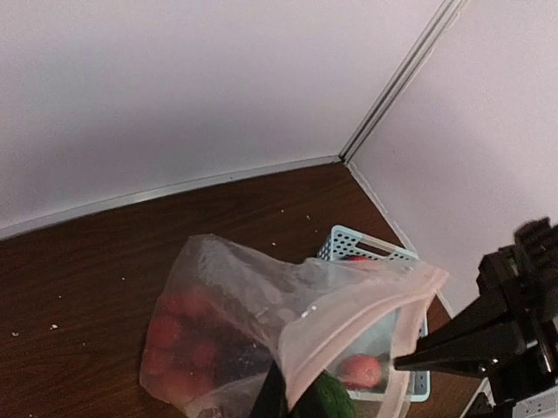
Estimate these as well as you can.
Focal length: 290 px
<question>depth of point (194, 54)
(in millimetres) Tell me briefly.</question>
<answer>About 356 mm from the camera.</answer>
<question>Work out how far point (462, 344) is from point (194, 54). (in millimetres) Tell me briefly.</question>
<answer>approx 439 mm</answer>
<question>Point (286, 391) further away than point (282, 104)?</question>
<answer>No.</answer>
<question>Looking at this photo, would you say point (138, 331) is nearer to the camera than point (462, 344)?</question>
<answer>No.</answer>
